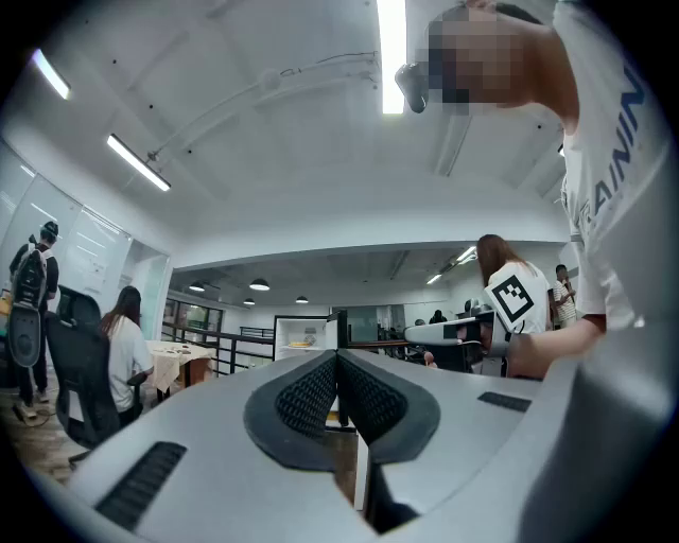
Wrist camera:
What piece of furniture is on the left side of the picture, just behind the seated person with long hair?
A black office chair

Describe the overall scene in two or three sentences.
A wide fisheye view shows a bright indoor workspace with white walls and a white ceiling, seen from a gripper whose black textured jaws are in the foreground. Several people are sitting or standing around the room, including one close to the camera on the right in a white shirt with blue lettering. Tables, a dark railing and hanging lamps are visible further back.

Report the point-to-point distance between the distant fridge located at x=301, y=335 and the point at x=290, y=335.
about 10 cm

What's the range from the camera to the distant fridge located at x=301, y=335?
about 119 cm

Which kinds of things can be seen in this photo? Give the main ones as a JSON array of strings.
["gripper jaws", "people", "office chair", "ceiling lights", "table", "railing", "backpack", "square black-and-white marker", "glass panels"]

